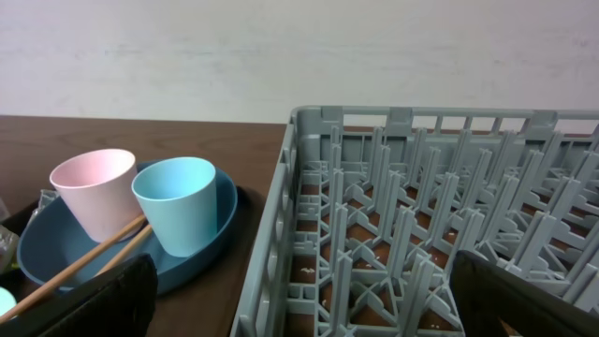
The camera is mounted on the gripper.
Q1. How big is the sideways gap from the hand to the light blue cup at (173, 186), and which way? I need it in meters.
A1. Left: 0.130 meters

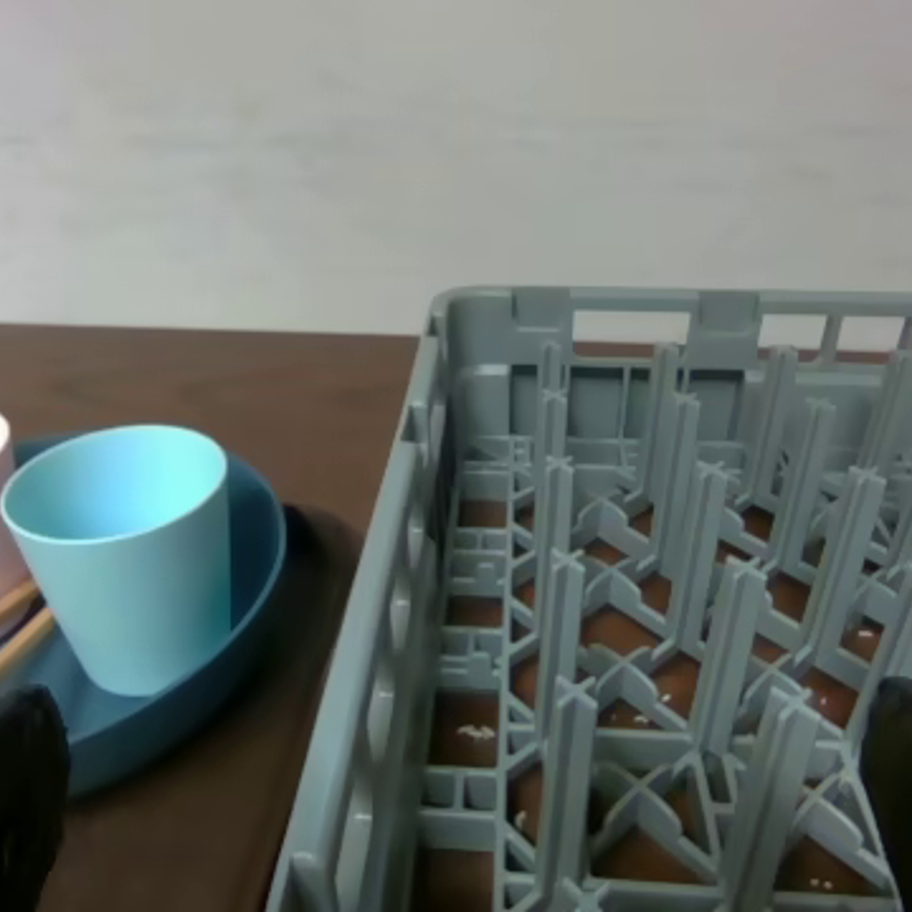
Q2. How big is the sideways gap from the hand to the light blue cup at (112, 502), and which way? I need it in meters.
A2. Left: 0.130 meters

